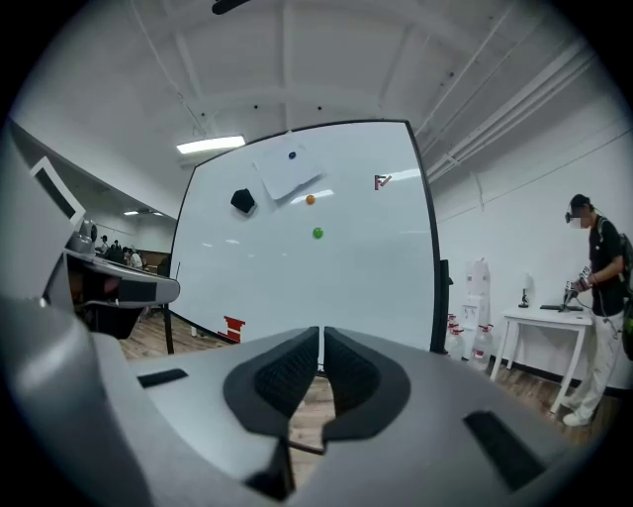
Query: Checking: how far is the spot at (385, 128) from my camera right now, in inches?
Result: 18 inches
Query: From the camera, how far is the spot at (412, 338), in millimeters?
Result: 335 millimeters
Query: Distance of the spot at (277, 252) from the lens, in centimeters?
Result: 47 centimeters
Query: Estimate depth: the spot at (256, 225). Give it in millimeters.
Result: 511 millimeters
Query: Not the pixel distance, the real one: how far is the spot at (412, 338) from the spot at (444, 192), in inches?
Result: 129 inches
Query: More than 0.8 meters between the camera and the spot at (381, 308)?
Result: no
